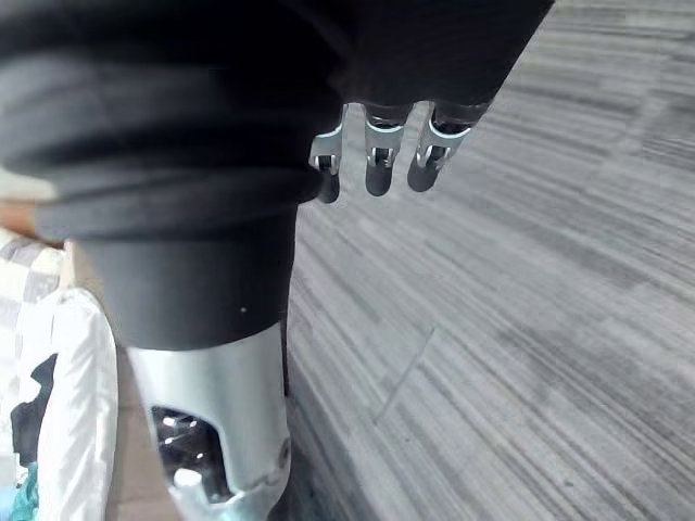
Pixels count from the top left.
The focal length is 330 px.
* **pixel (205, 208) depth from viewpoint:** 4.8 centimeters
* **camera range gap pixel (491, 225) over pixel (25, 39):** 65.2 centimeters
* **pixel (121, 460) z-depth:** 69.0 centimeters
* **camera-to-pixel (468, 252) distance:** 71.9 centimeters
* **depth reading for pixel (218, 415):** 5.2 centimeters
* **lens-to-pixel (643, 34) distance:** 53.8 centimeters
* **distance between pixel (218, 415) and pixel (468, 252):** 73.5 centimeters
